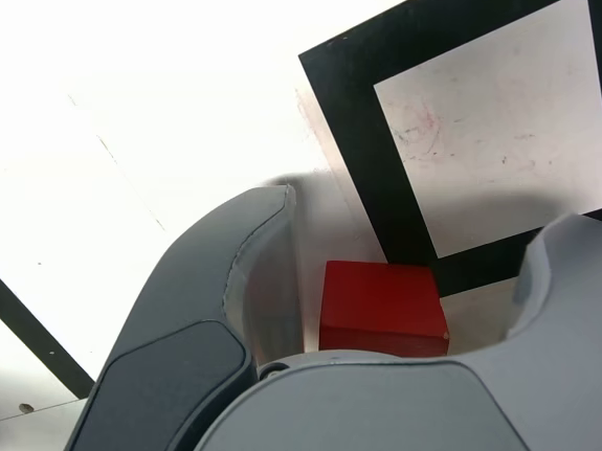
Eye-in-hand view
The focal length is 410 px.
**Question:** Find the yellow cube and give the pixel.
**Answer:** Yellow cube not visible.

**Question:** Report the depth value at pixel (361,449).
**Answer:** 5.1 cm.

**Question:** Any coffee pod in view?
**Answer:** No.

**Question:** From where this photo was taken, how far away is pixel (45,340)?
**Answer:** 20.5 cm.

